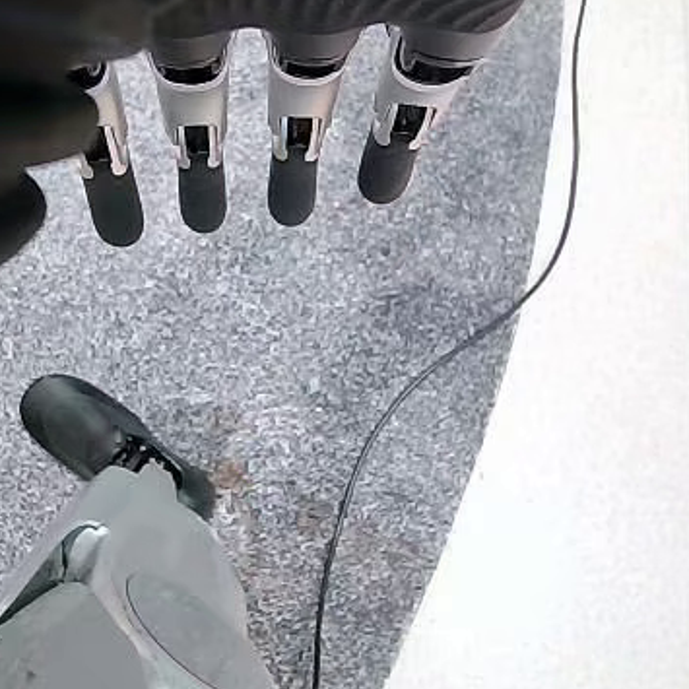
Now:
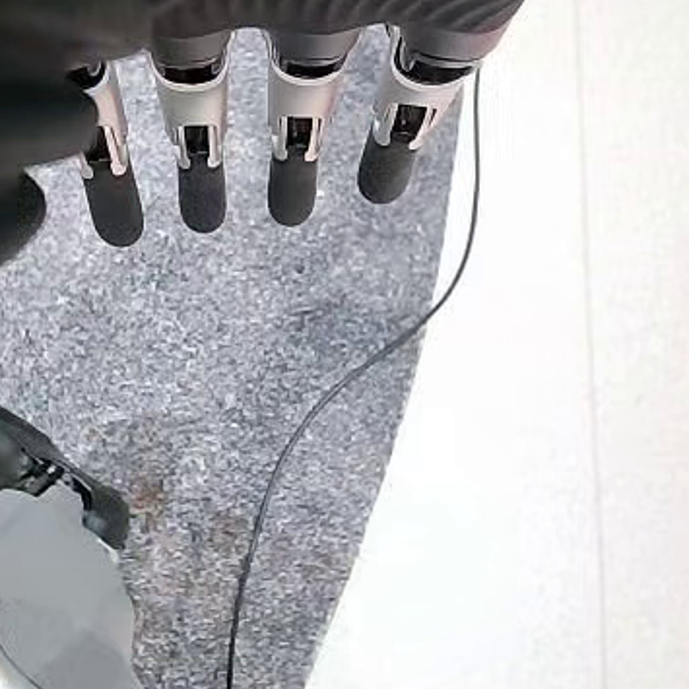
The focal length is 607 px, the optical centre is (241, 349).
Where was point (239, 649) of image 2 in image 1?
[325, 632]
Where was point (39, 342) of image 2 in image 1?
[129, 324]
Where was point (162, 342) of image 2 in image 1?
[246, 325]
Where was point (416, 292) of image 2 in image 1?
[509, 275]
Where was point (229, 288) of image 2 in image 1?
[313, 271]
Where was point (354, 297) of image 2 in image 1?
[442, 281]
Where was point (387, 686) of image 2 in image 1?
[475, 677]
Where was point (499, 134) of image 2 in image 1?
[600, 108]
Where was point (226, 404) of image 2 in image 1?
[310, 388]
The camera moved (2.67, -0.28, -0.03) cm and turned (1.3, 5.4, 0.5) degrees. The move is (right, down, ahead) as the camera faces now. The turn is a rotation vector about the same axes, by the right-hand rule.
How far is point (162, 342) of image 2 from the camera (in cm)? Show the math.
Match in image 1: (246, 325)
Lens distortion: small
With the camera's turn undone = (246, 325) rotated by (-1.3, -5.4, -0.5) degrees = (189, 339)
Shift in x = 189 − 162 = 27 px
Pixels from centre = 189 − 241 = -52 px
Depth = (focal length × move right − pixels from centre × move ahead) ÷ shift = (607 × 2.67 − (-52) × (-0.03)) ÷ 27 = (1620.69 − 1.56) ÷ 27 = 1619.13 ÷ 27 = 60.0 cm
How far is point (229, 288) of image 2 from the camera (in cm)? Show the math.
Match in image 1: (313, 271)
Lens distortion: small
With the camera's turn undone = (313, 271) rotated by (-1.3, -5.4, -0.5) degrees = (255, 285)
Shift in x = 255 − 229 = 26 px
Pixels from centre = 255 − 241 = 14 px
Depth = (focal length × move right − pixels from centre × move ahead) ÷ shift = (607 × 2.67 − 14 × (-0.03)) ÷ 26 = (1620.69 − (-0.42)) ÷ 26 = 1621.11 ÷ 26 = 62.4 cm
